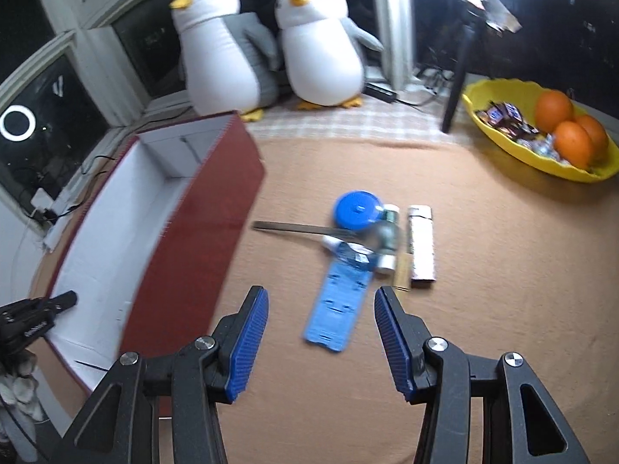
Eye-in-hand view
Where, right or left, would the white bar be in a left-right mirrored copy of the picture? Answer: Left.
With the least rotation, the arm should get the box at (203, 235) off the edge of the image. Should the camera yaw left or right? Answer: Right.
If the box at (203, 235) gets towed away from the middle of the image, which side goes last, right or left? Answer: Right.
